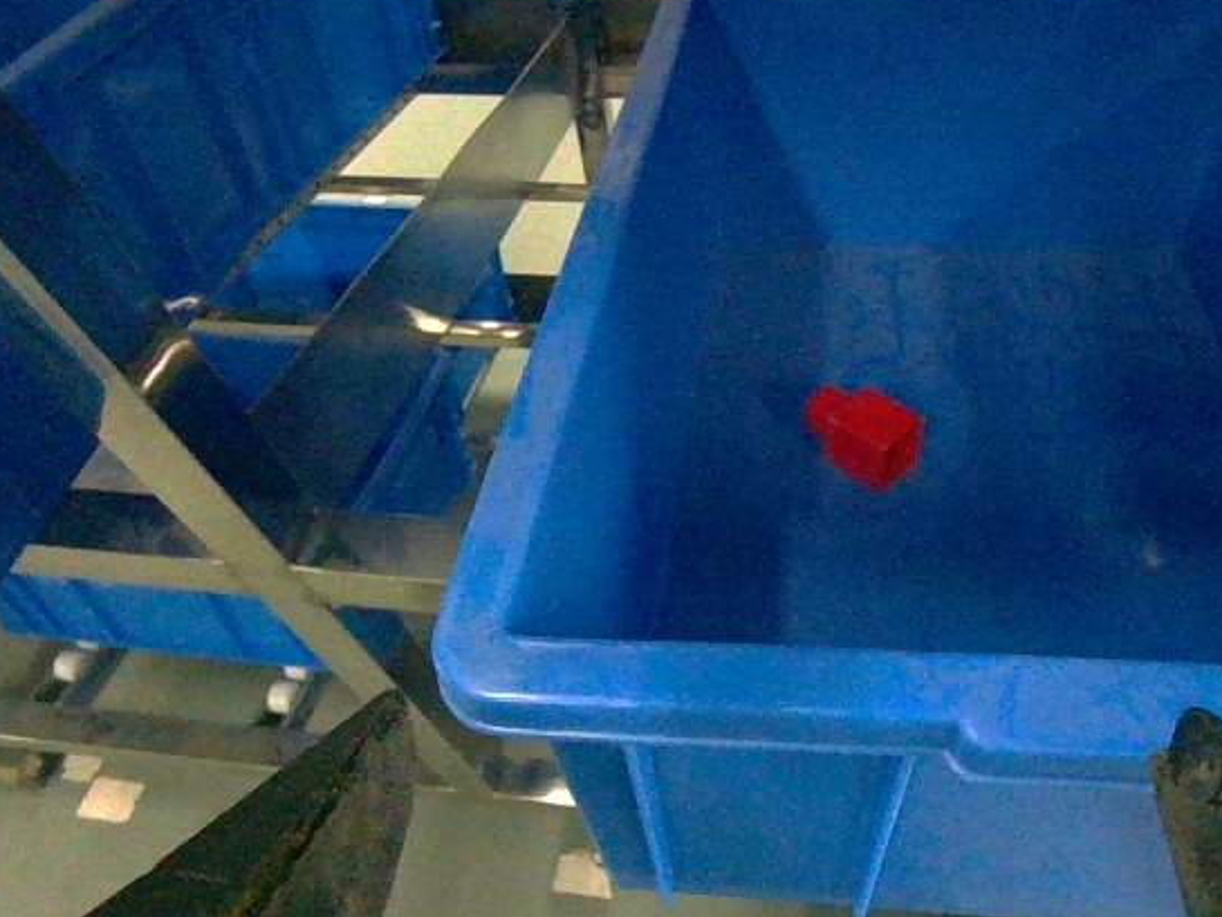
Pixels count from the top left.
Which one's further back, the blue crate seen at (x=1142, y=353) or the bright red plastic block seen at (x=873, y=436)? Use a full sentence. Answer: In terms of distance to the camera, between the blue crate seen at (x=1142, y=353) and the bright red plastic block seen at (x=873, y=436) the larger belongs to the blue crate.
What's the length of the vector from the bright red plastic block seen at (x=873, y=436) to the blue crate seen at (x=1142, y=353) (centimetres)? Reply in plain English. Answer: Straight-line distance, the bright red plastic block seen at (x=873, y=436) to the blue crate seen at (x=1142, y=353): 21.0 centimetres.
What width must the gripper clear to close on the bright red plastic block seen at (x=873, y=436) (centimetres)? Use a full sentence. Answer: The width of the bright red plastic block seen at (x=873, y=436) is 4.3 centimetres.
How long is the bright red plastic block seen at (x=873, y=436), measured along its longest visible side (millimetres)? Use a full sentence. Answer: A ruler laid along the bright red plastic block seen at (x=873, y=436) would read about 62 millimetres.
